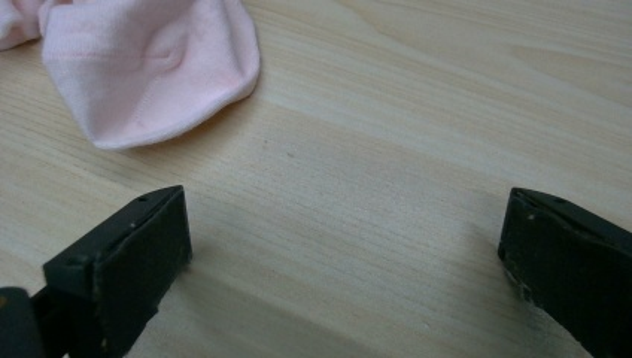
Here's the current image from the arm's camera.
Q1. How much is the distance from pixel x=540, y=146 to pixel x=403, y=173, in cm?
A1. 5.2 centimeters

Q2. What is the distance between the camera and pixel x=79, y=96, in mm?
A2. 99 millimeters

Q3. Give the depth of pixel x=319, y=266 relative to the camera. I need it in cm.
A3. 9.6 centimeters

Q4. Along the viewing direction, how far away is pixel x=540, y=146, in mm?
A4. 115 millimeters

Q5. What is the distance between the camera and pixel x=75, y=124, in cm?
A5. 12.0 centimeters

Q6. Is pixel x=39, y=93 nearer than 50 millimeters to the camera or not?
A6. no

